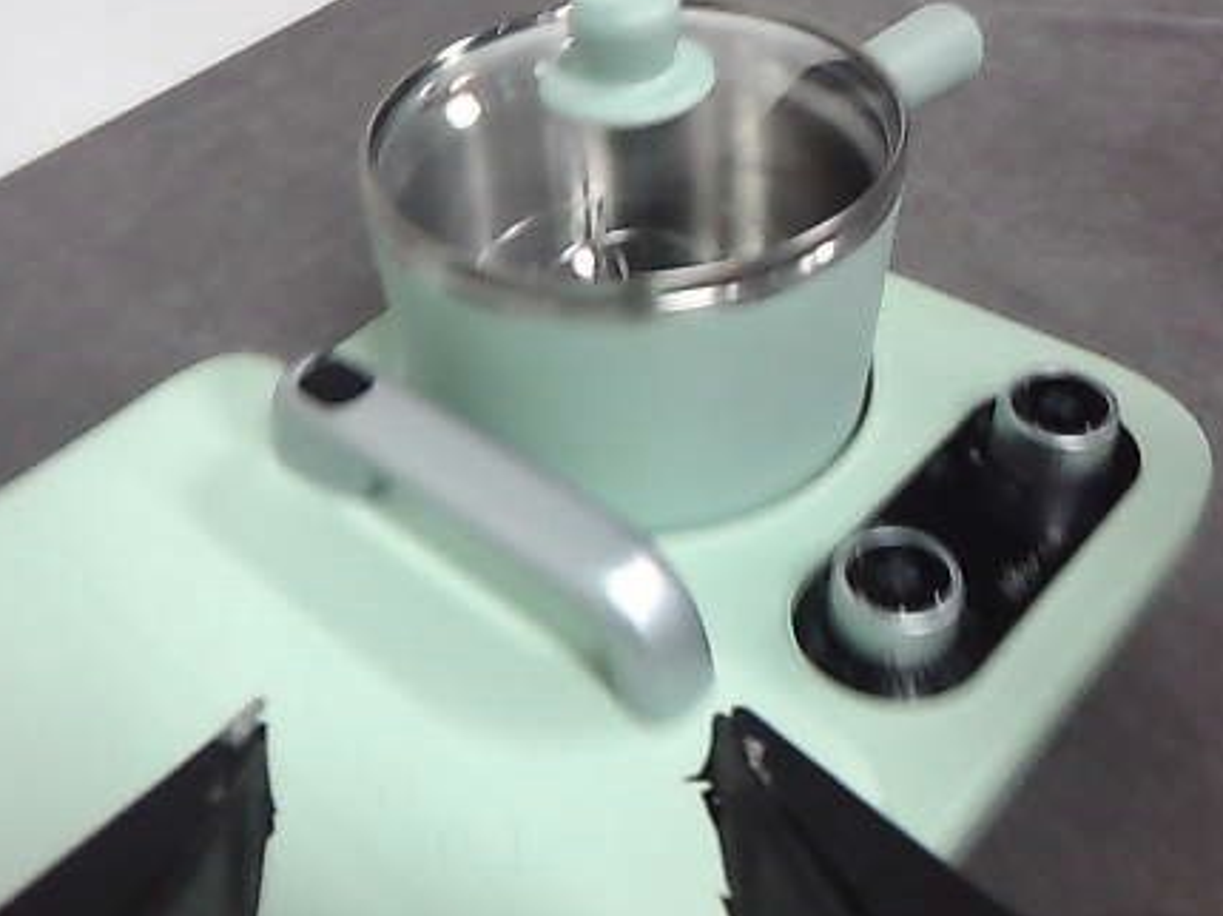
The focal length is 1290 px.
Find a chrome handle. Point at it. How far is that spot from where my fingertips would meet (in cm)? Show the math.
Where the fingertips would meet: at (500, 755), depth ≈ 12.3 cm
Chrome handle: at (499, 533), depth ≈ 29.7 cm
Ahead = object depth − fingertip depth = 29.7 − 12.3 = 17.4 cm
Right of the fingertips ≈ 0.1 cm
Down from the fingertips ≈ -0.9 cm
Total distance = √(ahead² + right² + down²) = √(17.4² + 0.1² + (-0.9)²) = 17.4 cm
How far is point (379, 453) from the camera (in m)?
0.318
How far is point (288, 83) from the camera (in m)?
0.731
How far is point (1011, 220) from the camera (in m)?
0.566
